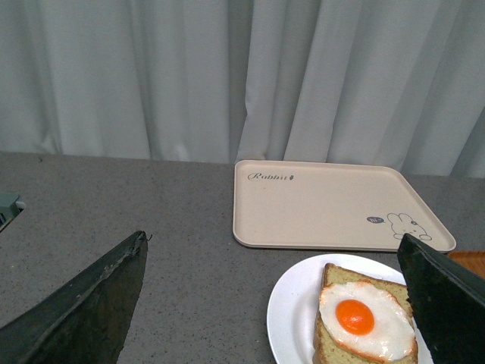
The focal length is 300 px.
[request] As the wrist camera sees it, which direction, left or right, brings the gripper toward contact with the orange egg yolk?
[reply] right
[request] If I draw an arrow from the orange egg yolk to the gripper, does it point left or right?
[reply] left
